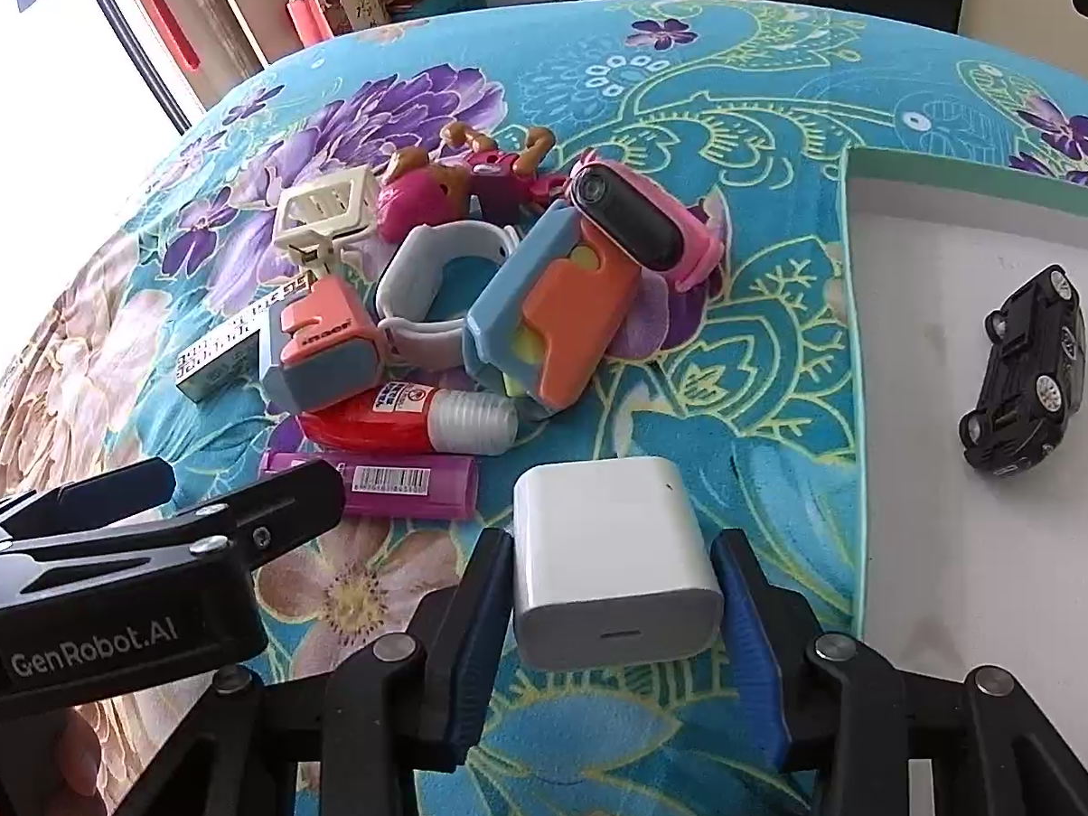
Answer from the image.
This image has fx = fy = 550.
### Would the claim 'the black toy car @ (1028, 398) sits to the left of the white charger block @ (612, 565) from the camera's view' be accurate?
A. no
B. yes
A. no

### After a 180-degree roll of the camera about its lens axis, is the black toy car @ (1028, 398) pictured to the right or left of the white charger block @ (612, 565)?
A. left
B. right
A. left

